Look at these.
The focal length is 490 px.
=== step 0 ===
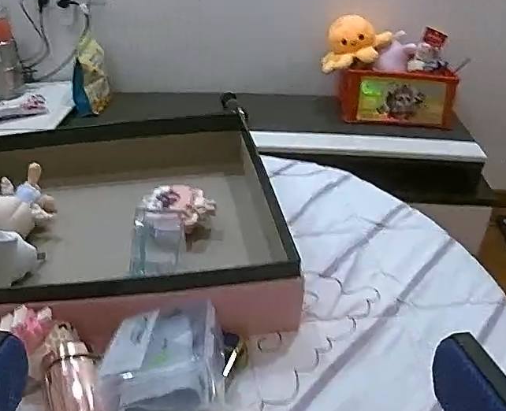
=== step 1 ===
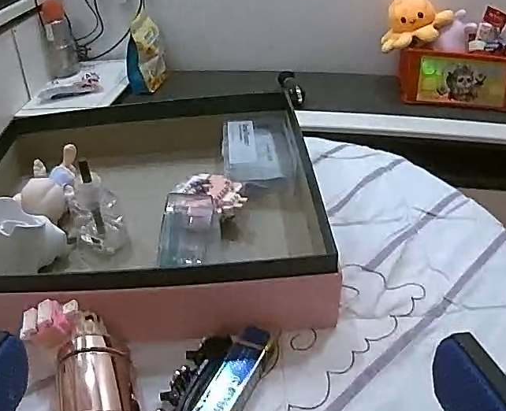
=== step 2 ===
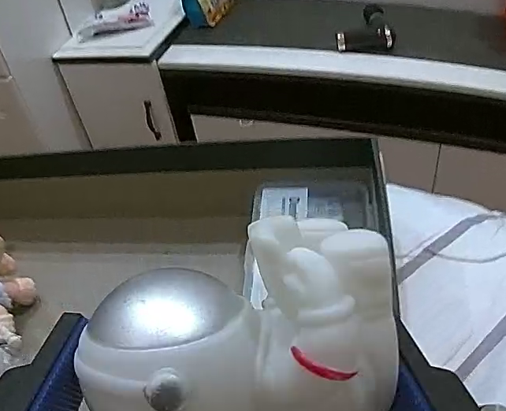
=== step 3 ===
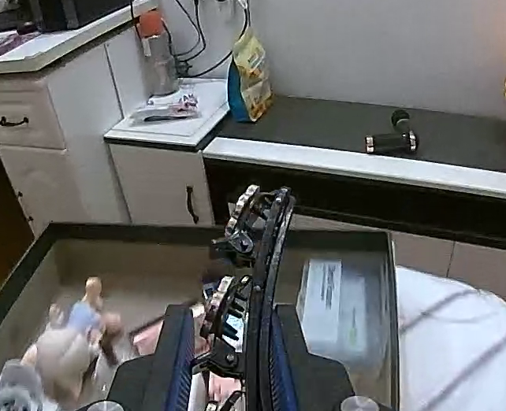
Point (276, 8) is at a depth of 131.1cm.
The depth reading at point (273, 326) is 10.9cm.
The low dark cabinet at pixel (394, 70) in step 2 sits 92.8cm from the camera.
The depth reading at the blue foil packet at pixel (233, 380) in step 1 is 25.7cm.
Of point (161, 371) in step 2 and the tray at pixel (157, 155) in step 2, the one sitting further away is the tray at pixel (157, 155) in step 2.
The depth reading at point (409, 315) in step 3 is 34.3cm.
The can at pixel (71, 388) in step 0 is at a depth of 23.4cm.
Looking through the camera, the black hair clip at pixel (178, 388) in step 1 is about 25.7cm away.
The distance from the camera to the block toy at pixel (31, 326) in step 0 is 25.9cm.
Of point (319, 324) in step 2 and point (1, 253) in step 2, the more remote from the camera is point (1, 253) in step 2.
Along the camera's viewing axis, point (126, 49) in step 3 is 133.5cm out.
